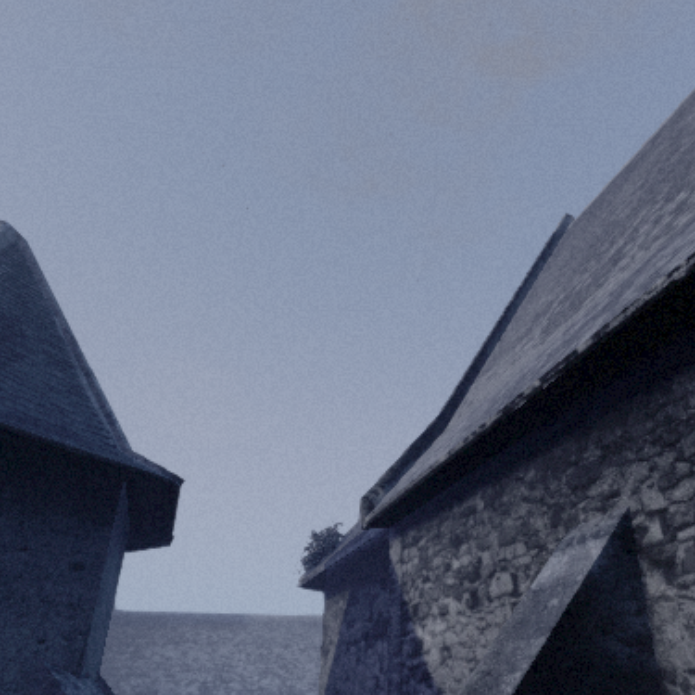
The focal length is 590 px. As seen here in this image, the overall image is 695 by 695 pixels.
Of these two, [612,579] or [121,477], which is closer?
[612,579]

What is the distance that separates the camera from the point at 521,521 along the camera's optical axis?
4.91 metres

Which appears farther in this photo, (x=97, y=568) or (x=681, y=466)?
(x=97, y=568)

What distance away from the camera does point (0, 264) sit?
9599 mm

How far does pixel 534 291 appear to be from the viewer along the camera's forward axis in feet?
33.3

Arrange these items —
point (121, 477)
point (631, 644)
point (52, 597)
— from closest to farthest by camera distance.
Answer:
point (631, 644) → point (52, 597) → point (121, 477)

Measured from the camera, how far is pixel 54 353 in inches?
343

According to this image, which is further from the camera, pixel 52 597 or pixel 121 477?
pixel 121 477

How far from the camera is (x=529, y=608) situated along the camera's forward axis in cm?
363

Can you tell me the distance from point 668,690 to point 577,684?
1.94 ft

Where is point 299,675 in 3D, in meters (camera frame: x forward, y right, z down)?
(31.78, -2.38, 17.88)

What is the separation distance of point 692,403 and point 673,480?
1.62ft

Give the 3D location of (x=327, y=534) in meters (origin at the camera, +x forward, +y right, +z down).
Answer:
(13.45, -0.35, 4.29)

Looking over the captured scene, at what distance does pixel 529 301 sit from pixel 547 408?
5.79 metres

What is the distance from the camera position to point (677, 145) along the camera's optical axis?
7.26 m

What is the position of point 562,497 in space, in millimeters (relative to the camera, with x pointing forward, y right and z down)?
(4402, 1716, 1190)

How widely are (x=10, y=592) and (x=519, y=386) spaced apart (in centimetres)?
557

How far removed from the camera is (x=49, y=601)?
676 centimetres

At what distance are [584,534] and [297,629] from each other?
35.8 m

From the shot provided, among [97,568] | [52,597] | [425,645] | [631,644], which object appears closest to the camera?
[631,644]

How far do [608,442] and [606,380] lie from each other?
46 centimetres

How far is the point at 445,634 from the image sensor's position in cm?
587

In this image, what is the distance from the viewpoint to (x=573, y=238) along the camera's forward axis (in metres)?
10.2
